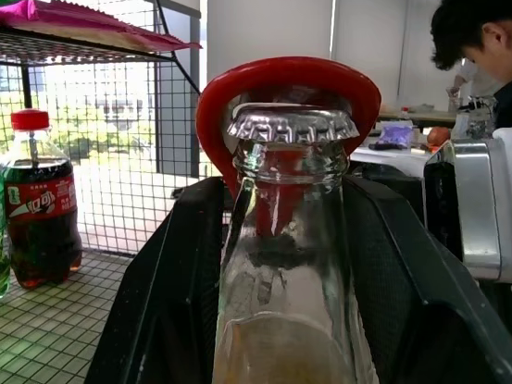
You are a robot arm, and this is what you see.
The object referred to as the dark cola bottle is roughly 15.5 centimetres long.
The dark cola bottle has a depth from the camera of 31.1 centimetres.
